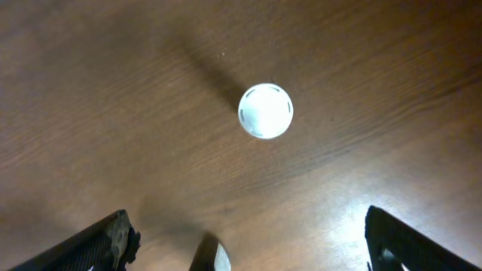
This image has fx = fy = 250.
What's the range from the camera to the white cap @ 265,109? About 6.0 in from the camera.
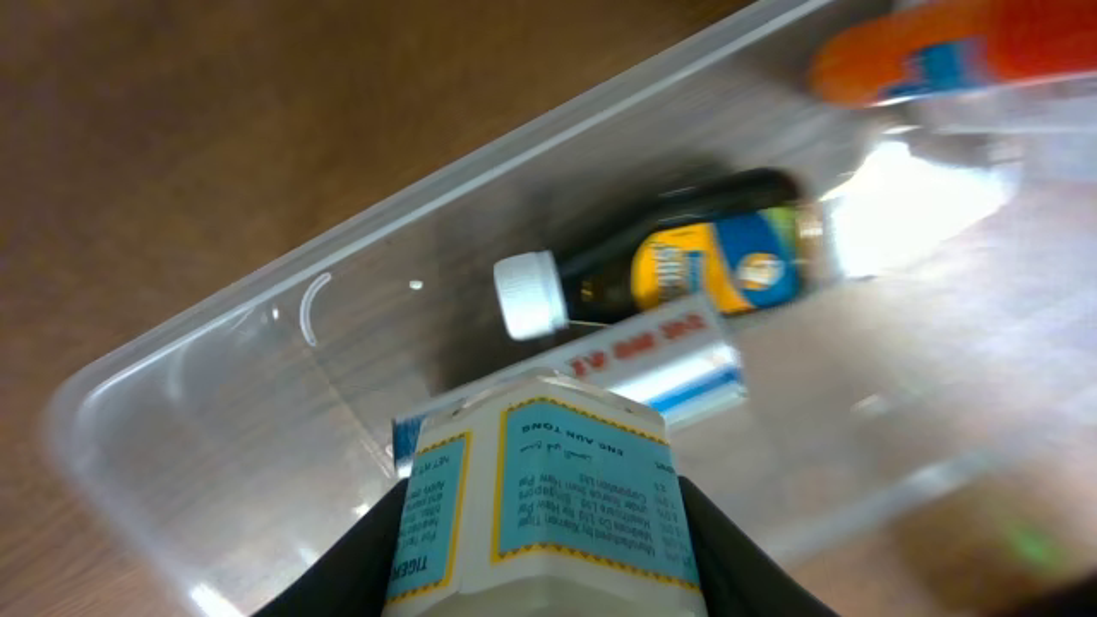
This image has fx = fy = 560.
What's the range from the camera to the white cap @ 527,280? About 7.6 in from the camera.
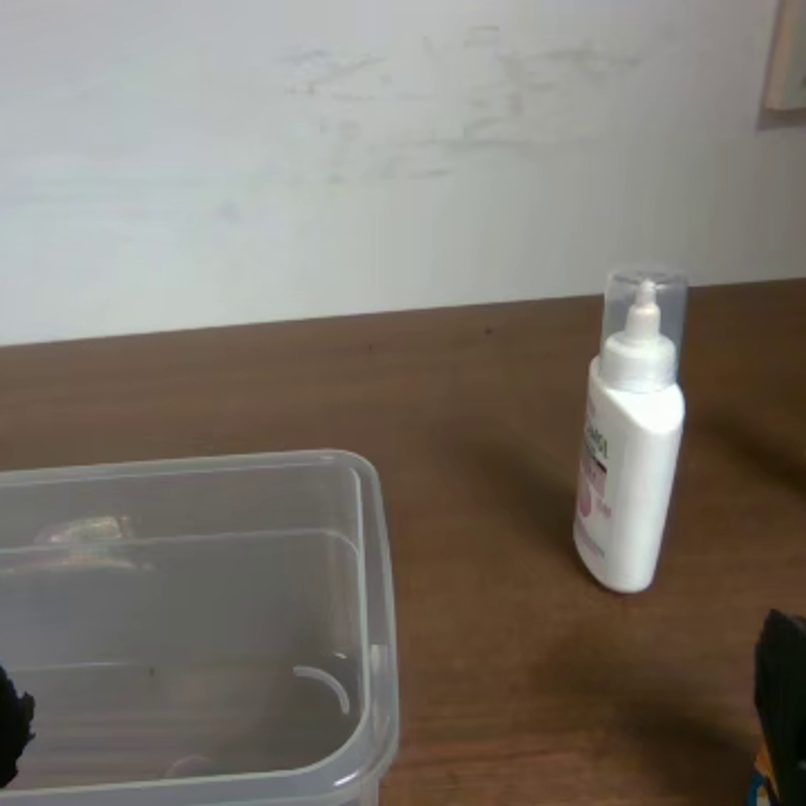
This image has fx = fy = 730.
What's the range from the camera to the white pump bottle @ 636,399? About 11.1 in from the camera.
